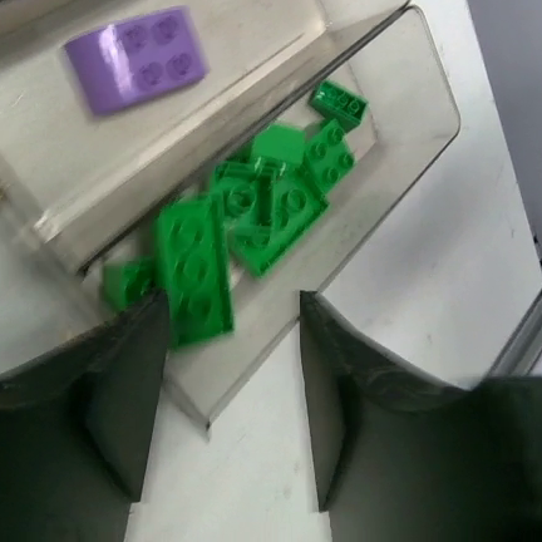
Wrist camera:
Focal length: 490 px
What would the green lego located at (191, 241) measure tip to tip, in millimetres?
Probably 60 mm.
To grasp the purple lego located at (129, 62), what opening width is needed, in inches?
Around 1.3 in across.
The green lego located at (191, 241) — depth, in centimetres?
Close to 21.4 cm.
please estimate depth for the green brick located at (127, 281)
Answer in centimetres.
20.6 cm from the camera.
